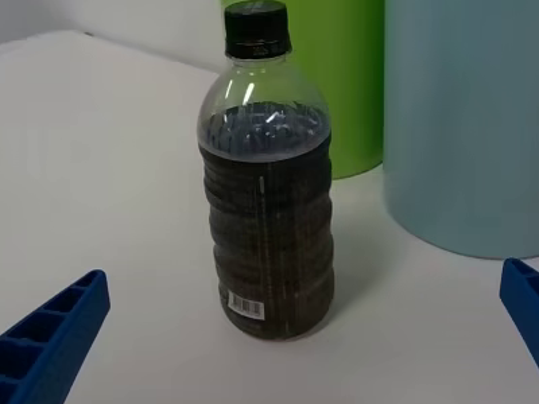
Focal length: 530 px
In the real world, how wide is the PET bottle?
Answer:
6.4 cm
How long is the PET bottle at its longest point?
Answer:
18.4 cm
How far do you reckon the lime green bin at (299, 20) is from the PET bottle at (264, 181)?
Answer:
16.5 cm
